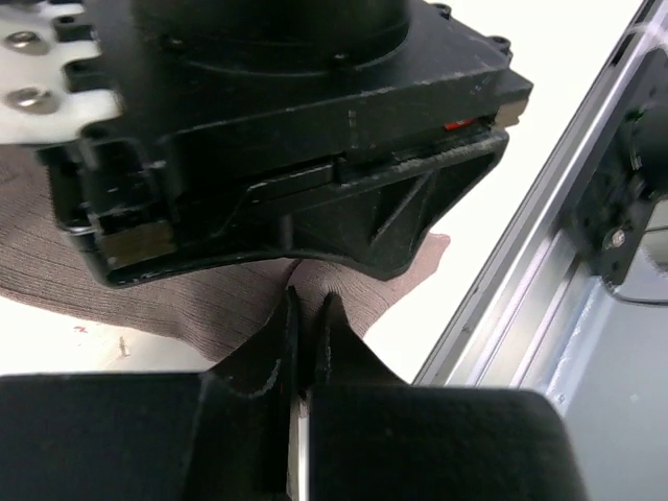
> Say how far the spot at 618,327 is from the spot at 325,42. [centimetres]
29.7 cm.
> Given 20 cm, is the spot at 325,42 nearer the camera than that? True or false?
True.
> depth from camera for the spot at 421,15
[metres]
0.086 m.
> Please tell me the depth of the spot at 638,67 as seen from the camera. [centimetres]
31.4 cm.
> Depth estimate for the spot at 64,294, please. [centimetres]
12.7 cm.
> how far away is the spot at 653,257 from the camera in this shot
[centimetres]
30.1 cm.
